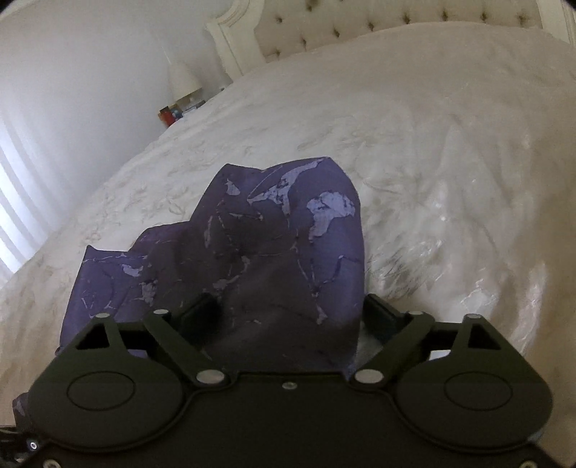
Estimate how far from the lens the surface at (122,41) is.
111.9 centimetres
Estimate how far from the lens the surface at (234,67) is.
118.9 centimetres
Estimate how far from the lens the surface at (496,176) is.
15.5 centimetres
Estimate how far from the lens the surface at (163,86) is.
144.3 centimetres
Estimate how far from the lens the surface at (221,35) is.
106.2 centimetres
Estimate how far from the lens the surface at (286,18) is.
85.0 centimetres
